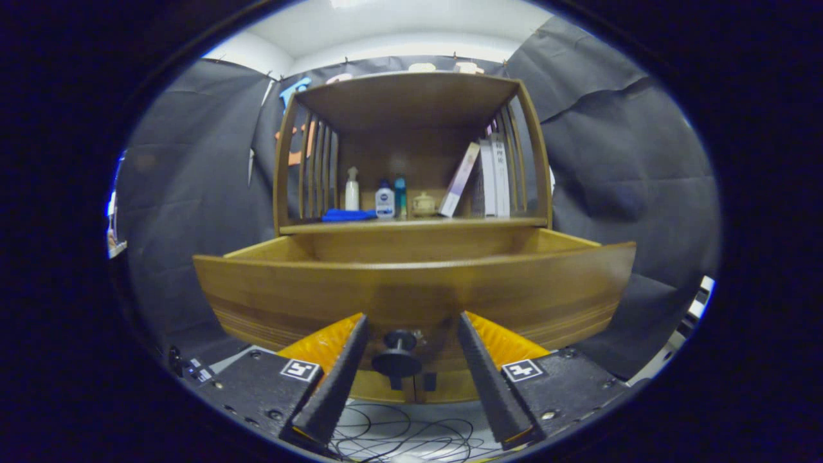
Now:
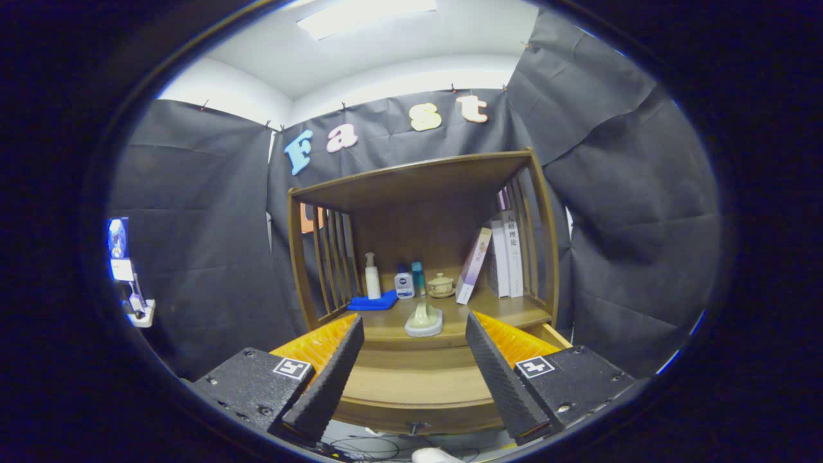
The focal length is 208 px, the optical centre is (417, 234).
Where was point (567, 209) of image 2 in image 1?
[550, 169]
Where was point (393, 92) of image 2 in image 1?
[396, 53]
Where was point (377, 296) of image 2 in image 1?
[355, 208]
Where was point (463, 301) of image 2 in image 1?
[447, 212]
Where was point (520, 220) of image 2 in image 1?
[508, 141]
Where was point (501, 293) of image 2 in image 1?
[487, 211]
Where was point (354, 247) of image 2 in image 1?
[338, 168]
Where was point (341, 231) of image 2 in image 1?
[327, 149]
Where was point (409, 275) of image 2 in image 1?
[391, 191]
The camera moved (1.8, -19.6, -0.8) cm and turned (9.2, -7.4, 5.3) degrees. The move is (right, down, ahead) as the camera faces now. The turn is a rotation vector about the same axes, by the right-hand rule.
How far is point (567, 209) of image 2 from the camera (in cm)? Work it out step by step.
Match in image 1: (550, 169)
Lens distortion: too large to triangulate
Estimated depth ≈ 89.7 cm
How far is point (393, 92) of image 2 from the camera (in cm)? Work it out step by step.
Match in image 1: (396, 53)
Lens distortion: too large to triangulate
Estimated depth ≈ 128.3 cm
